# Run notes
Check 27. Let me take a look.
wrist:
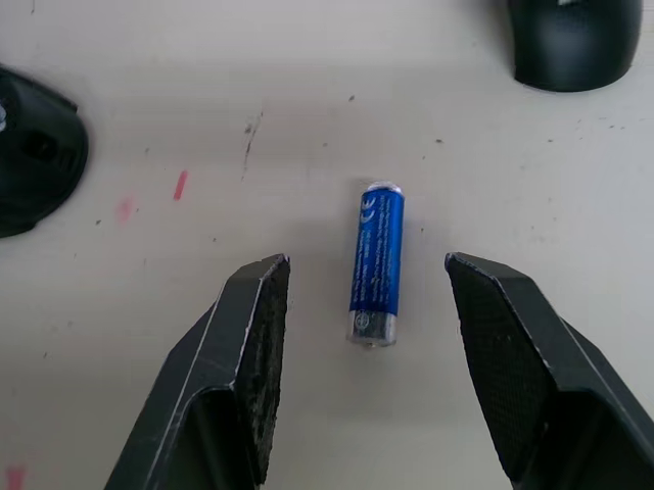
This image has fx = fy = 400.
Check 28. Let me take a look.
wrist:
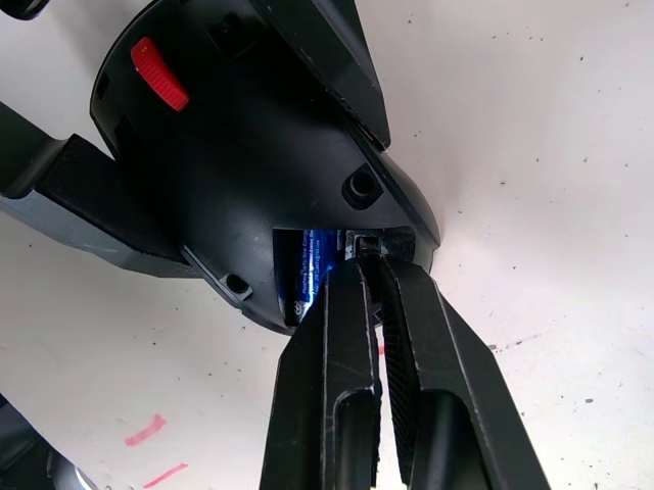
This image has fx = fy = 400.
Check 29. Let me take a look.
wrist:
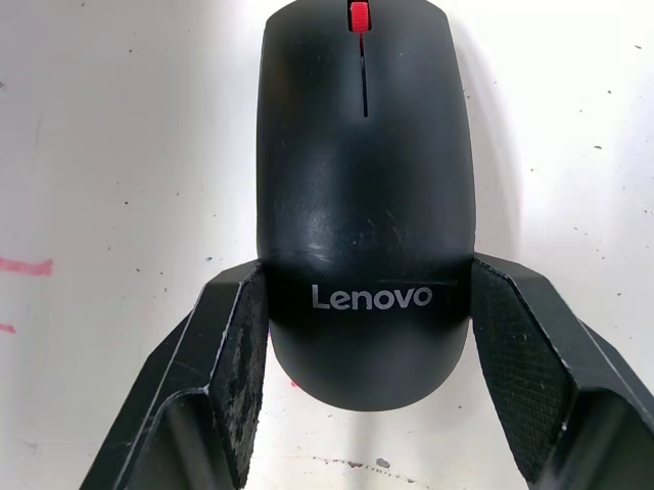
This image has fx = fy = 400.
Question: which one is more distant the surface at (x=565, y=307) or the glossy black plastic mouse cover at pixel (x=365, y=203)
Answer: the glossy black plastic mouse cover at pixel (x=365, y=203)

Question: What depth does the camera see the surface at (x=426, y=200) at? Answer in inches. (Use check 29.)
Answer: 3.5 inches

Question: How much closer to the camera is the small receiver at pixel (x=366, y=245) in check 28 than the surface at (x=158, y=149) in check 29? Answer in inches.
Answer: 1.1 inches

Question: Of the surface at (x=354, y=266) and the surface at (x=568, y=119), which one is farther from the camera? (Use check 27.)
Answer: the surface at (x=568, y=119)

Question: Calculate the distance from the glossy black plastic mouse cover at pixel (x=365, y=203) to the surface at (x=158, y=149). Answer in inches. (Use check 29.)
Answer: 3.2 inches

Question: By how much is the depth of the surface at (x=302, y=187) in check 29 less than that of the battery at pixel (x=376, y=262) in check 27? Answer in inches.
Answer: 1.0 inches

